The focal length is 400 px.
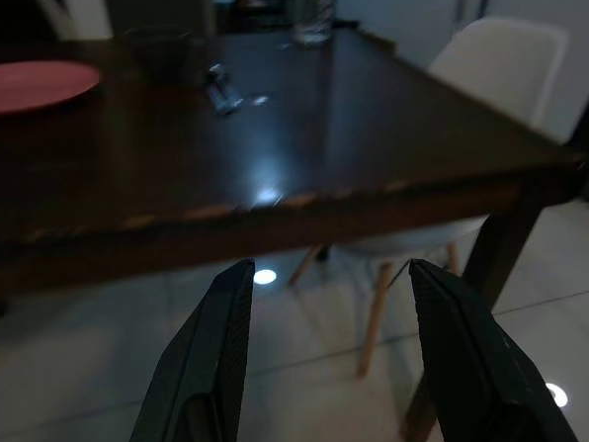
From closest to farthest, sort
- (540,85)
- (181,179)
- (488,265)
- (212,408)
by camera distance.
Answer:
(212,408), (181,179), (488,265), (540,85)

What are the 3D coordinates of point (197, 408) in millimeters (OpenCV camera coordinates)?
(-16, 31, 64)

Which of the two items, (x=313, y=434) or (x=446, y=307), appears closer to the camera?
(x=446, y=307)

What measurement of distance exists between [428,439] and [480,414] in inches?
36.81

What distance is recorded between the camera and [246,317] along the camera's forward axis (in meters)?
0.093

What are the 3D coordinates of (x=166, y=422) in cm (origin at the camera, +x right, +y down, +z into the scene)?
(-2.0, 3.1, 6.1)

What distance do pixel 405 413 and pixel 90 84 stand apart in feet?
2.933

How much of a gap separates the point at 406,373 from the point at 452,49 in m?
0.793

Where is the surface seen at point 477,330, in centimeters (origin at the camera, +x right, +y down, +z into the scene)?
(3.5, 2.1, 7.7)

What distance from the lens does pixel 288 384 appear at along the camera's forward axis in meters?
0.965

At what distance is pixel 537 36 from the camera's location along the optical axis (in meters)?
0.808

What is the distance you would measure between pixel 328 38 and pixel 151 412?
0.915 m

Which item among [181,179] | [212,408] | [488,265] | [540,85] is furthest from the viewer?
[540,85]

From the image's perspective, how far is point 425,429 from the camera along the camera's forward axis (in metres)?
0.796

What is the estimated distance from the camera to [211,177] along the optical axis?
1.180ft

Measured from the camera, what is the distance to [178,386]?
0.066 meters

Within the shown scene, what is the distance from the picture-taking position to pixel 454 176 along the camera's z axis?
377mm

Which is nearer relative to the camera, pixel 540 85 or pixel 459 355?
pixel 459 355

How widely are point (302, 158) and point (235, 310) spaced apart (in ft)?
1.065

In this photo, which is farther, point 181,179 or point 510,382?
point 181,179

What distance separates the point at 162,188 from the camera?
1.127 feet

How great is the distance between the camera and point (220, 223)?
1.058ft
